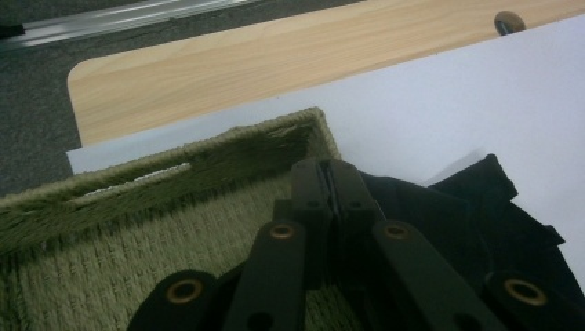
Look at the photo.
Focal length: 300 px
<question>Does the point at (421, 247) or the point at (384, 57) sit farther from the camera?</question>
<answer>point at (384, 57)</answer>
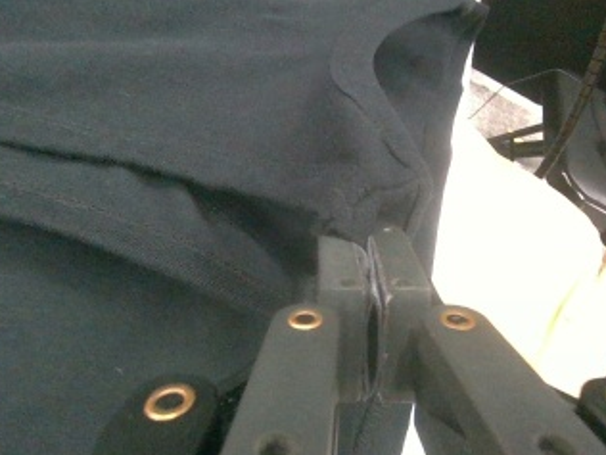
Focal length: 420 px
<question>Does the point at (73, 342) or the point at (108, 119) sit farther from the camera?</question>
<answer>point at (108, 119)</answer>
